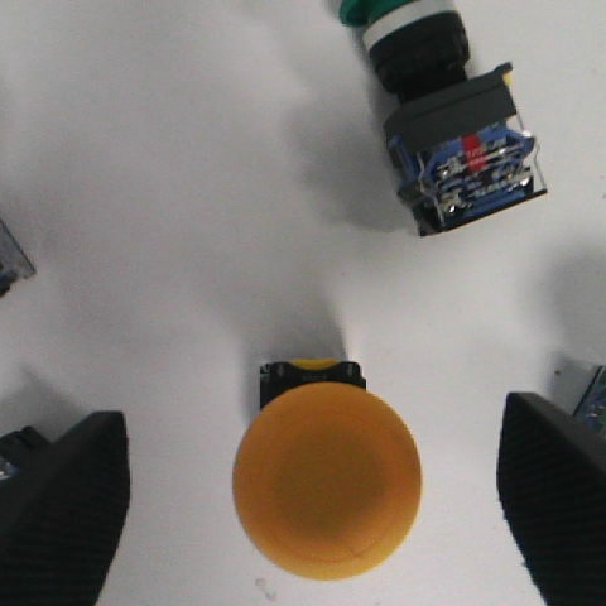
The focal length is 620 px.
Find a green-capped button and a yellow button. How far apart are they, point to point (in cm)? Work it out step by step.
Green-capped button: at (452, 126), depth: about 18.5 cm
Yellow button: at (326, 482), depth: about 12.8 cm
Gap in the image plane: about 9.5 cm
Depth gap = 18.5 - 12.8 = 5.7 cm
Total distance = sqrt(gap in the image plane^2 + depth gap^2) = sqrt(9.5^2 + 5.7^2) = 11.1 cm
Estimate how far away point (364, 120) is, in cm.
21.3
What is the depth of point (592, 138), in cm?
21.9
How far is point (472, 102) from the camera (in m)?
0.186
